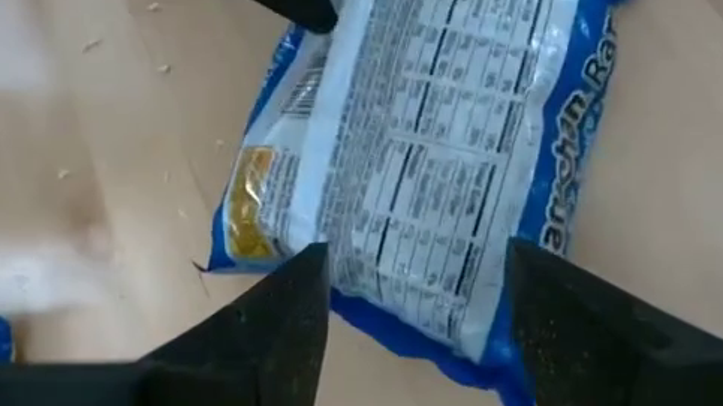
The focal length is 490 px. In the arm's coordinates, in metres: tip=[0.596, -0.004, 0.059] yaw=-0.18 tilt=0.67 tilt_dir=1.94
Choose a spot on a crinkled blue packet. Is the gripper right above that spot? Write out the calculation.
Crinkled blue packet: at (419, 134)
Where the gripper would land: (450, 275)
Gap right in the image ≈ -0.007 m
Gap up in the image ≈ 0.043 m
Image right, in the arm's axes = (cos(yaw), sin(yaw)) = (cos(-0.18), sin(-0.18)) = (0.984, -0.179)
Image up, in the arm's axes = (-sin(yaw), cos(yaw)) = (0.179, 0.984)
Move = gap right × image right + gap up × image up = -0.007 × (0.984, -0.179) + 0.043 × (0.179, 0.984) = (0.001, 0.044) m
Goal = tip + move = (0.596, -0.004) + (0.001, 0.044) = (0.597, 0.040) m
Length of the move = √(0.001² + 0.044²) = 0.044 m
Lined up (within 0.02 m)? 0.044 ≥ 0.02, so no
